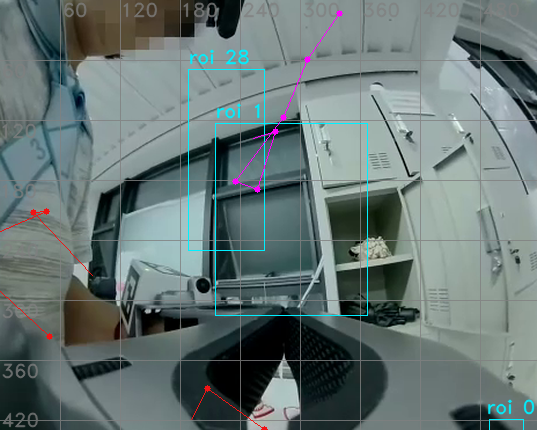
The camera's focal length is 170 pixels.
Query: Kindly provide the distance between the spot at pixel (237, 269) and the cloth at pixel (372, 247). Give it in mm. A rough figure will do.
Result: About 1216 millimeters apart.
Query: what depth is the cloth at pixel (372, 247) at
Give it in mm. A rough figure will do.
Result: Estimated at 494 millimeters.
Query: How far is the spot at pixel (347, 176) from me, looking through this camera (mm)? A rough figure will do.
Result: It's roughly 515 millimeters from the lens.
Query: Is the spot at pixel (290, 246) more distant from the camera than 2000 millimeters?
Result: no
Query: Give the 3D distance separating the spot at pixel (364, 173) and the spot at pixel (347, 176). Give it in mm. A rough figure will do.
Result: It's about 57 millimeters.
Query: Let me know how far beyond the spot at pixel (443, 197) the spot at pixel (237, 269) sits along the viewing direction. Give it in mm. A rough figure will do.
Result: Just about 1180 millimeters.
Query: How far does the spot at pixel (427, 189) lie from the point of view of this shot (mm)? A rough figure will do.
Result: Looks like 351 millimeters.
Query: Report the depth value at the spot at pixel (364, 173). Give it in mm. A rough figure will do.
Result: The spot at pixel (364, 173) sits about 505 millimeters away.
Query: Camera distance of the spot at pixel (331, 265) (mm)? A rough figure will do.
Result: Somewhere near 474 millimeters.
